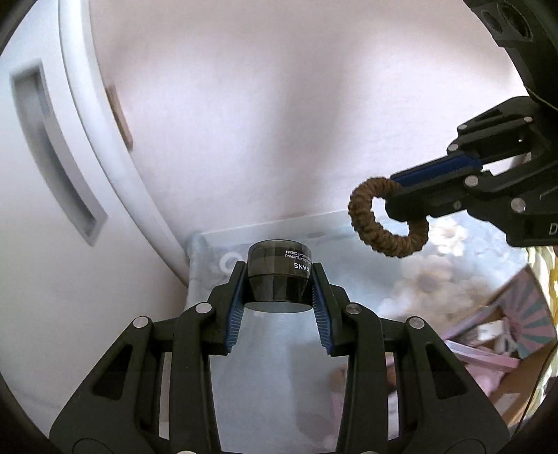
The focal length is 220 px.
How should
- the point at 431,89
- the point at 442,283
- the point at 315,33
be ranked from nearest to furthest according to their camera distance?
the point at 315,33 → the point at 431,89 → the point at 442,283

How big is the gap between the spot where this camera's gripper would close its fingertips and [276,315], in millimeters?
147

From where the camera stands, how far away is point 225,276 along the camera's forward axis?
290 mm

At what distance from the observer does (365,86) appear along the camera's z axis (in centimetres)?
17.4

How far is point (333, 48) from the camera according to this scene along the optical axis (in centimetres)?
14.6

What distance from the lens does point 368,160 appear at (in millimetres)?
237

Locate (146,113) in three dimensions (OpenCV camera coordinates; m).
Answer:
(-0.126, -0.102, 0.165)

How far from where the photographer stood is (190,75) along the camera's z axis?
0.491ft

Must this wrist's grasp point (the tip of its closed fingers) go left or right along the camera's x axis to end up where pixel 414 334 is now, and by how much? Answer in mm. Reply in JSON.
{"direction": "right", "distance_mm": 48}

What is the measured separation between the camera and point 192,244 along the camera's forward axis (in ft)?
0.95

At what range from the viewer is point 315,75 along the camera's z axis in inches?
6.49

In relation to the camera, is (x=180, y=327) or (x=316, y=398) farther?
(x=316, y=398)

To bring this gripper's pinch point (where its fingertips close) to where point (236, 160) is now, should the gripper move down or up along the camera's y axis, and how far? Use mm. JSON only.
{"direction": "up", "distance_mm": 96}

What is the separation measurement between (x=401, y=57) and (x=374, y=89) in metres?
0.05

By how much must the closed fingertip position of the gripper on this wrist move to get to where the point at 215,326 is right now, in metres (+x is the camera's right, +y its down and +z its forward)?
(-0.022, 0.004, -0.059)

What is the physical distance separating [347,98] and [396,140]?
85 millimetres

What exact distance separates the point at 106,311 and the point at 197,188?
6.59 inches

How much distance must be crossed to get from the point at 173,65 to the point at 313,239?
279 millimetres

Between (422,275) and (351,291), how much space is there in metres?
0.12

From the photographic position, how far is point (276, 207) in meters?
0.27

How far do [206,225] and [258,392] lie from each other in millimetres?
214

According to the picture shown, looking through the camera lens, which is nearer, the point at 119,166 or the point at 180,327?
the point at 180,327

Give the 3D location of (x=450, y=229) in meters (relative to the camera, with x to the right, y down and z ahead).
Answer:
(0.313, 0.018, 0.307)

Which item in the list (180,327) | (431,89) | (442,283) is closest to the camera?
(180,327)

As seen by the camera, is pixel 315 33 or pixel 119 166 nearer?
pixel 315 33

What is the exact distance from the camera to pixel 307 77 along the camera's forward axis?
0.17m

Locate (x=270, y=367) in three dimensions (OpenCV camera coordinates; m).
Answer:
(-0.008, 0.165, 0.207)
